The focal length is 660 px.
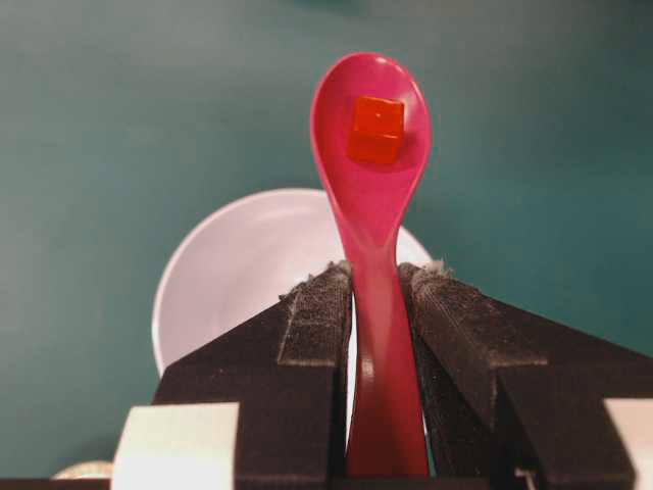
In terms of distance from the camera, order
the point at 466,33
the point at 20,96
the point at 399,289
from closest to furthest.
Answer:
the point at 399,289
the point at 20,96
the point at 466,33

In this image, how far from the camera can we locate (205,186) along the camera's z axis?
0.437 meters

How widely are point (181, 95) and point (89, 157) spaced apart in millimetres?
80

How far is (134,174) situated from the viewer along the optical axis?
0.431 metres

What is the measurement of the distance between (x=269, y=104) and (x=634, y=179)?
0.287 m

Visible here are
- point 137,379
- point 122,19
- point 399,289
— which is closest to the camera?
point 399,289

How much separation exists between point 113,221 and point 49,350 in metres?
0.089

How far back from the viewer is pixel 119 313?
38.7 cm

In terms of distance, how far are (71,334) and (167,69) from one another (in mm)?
204

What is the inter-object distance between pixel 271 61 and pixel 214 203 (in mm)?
132

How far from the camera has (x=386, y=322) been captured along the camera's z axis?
0.150 meters

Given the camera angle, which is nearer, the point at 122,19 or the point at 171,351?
the point at 171,351

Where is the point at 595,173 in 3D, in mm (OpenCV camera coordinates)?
(210, -63, 509)

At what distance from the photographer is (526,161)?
1.641ft

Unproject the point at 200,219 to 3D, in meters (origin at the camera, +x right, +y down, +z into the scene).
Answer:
(-0.078, -0.022, 0.425)

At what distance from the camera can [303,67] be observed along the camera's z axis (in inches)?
19.62

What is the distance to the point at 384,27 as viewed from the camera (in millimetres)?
534

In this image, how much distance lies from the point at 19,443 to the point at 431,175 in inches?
12.27

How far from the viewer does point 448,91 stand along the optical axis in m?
0.517

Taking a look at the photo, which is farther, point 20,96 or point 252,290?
point 20,96

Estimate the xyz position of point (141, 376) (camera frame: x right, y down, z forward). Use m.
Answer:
(-0.102, 0.068, 0.373)

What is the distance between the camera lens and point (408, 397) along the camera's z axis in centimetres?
14.0

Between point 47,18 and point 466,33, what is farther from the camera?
point 466,33
